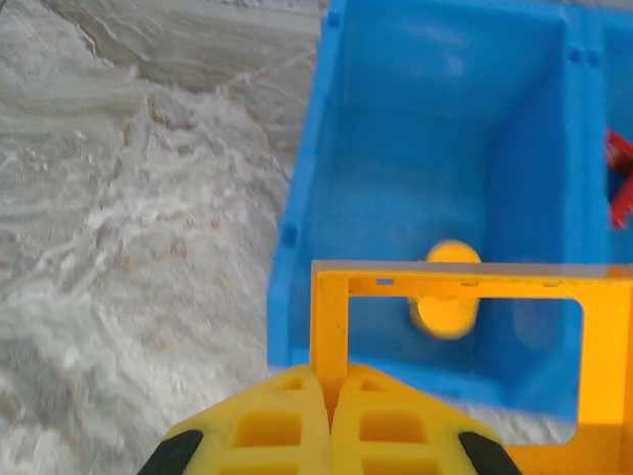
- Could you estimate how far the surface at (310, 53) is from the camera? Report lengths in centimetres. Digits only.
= 36.6
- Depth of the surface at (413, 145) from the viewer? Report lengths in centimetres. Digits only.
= 33.3
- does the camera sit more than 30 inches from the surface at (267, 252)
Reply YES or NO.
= NO
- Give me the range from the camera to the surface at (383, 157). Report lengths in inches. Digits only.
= 13.0
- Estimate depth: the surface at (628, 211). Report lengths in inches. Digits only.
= 11.2
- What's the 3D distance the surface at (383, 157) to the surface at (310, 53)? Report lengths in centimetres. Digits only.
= 12.3
